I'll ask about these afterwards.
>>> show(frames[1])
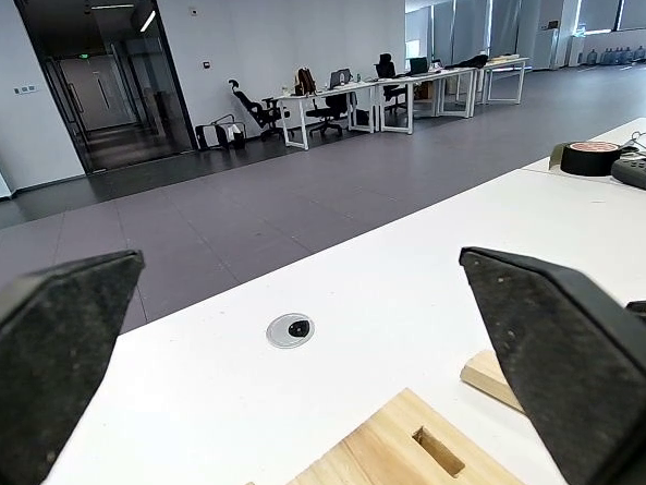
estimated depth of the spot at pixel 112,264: 8.3 centimeters.
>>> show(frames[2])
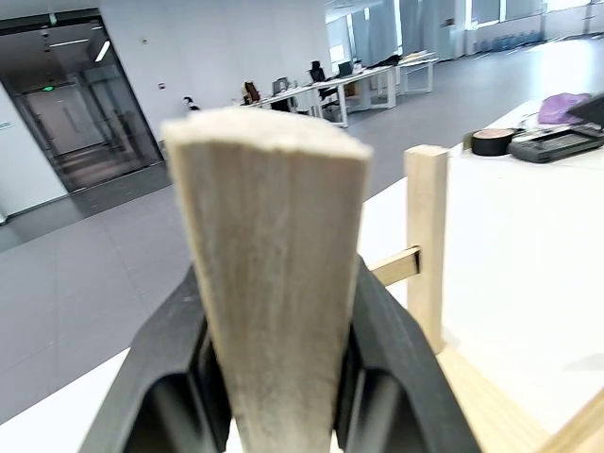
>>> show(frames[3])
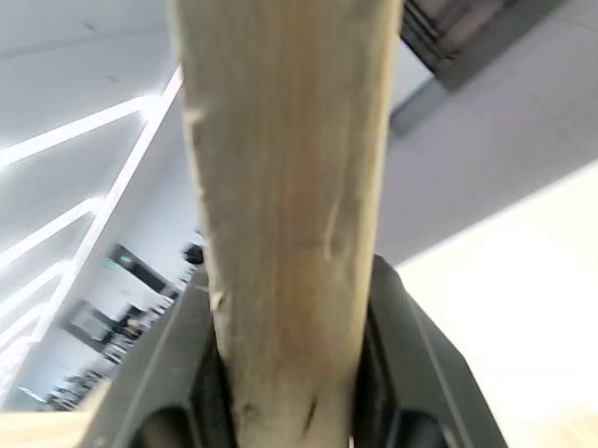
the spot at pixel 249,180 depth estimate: 5.4 centimeters.
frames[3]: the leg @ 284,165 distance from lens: 5.4 centimeters.
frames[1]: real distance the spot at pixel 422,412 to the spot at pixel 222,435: 18.0 centimeters.
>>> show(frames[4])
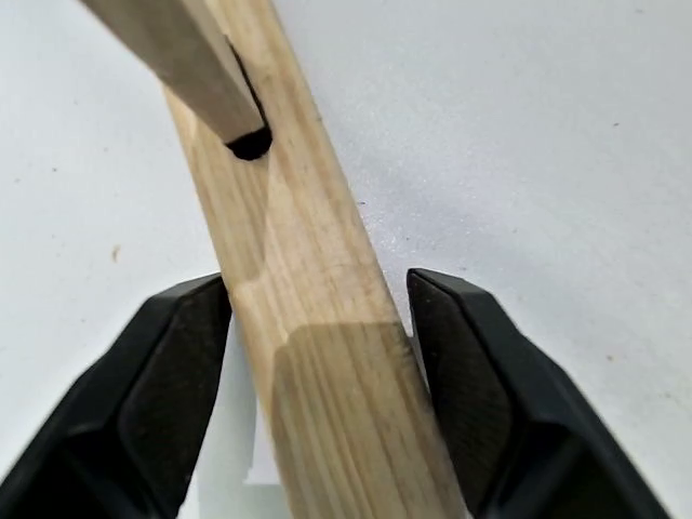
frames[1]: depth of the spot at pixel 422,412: 26.8 centimeters.
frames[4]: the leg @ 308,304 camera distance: 8.5 centimeters.
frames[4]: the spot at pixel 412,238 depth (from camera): 10.7 centimeters.
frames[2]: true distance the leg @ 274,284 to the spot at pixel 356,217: 1.9 centimeters.
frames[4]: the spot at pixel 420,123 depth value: 11.3 centimeters.
